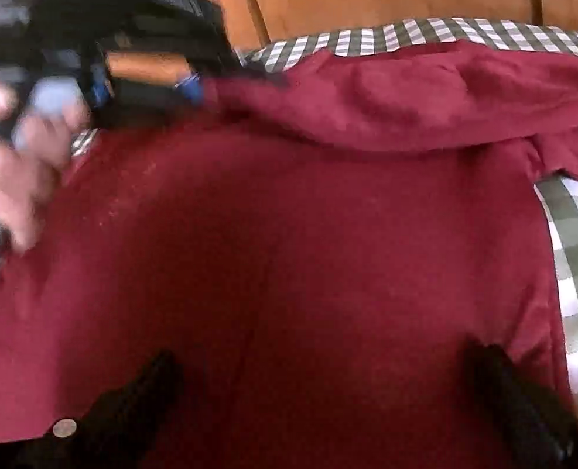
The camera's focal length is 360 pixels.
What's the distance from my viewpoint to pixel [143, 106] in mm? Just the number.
188
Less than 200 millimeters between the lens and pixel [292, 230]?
Yes
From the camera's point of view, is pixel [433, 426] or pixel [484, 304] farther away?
pixel [484, 304]
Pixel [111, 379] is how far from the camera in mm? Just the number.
122
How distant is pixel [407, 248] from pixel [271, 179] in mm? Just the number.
76
